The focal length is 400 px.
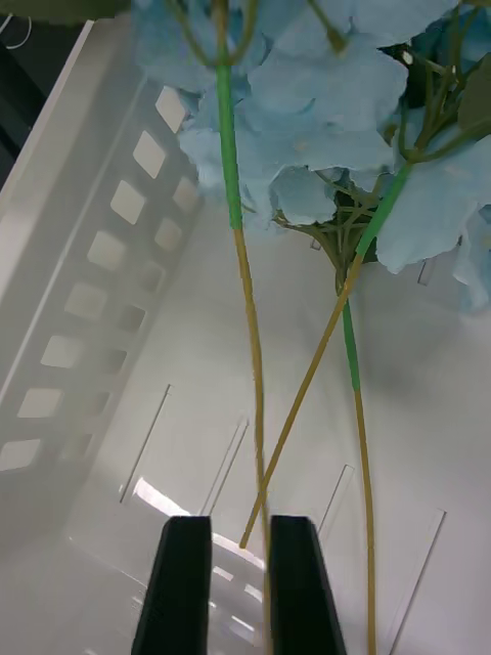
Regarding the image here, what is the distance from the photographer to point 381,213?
0.15 m

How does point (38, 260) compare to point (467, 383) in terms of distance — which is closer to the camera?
point (38, 260)

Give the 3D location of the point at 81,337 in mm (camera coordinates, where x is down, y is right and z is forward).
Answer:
(4, -77, 190)

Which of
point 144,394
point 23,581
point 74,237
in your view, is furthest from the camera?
point 144,394

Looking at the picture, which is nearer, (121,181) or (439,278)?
(121,181)

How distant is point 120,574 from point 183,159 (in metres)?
0.22

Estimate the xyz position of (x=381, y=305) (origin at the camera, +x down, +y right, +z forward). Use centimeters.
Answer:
(-1.2, 7.4, 21.5)

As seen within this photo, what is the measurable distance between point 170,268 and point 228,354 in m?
0.06

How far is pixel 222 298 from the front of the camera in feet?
0.77

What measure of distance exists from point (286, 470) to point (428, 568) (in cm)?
8.0

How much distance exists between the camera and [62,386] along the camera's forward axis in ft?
0.62

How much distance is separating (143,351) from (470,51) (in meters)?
0.20

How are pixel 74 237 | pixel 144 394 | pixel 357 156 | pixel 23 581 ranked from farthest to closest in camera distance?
pixel 144 394
pixel 23 581
pixel 74 237
pixel 357 156

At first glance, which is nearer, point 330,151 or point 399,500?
point 330,151

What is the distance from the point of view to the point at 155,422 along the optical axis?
9.15 inches

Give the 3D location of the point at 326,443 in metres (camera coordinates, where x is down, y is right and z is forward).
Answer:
(0.061, 0.044, 0.211)

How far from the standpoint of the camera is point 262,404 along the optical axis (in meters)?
0.22

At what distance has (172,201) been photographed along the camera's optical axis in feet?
0.71

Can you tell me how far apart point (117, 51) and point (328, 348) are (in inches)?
6.49

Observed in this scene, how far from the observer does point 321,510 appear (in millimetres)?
207

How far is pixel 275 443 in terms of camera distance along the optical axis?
0.711 feet

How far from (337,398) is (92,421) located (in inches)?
5.31

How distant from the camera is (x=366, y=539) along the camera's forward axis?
0.20 m
